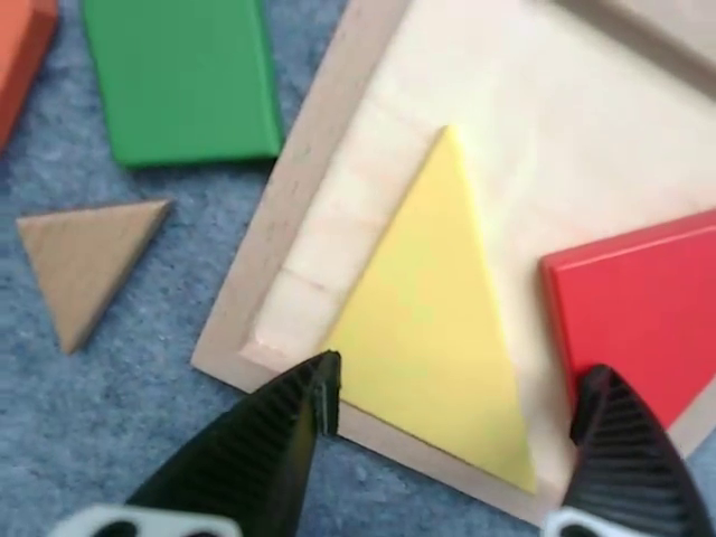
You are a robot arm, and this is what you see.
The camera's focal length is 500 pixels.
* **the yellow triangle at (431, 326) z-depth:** 122 mm.
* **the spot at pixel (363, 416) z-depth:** 129 mm.
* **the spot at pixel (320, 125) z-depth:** 102 mm.
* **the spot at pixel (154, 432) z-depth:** 140 mm.
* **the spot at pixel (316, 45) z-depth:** 106 mm.
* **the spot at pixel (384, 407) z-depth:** 129 mm.
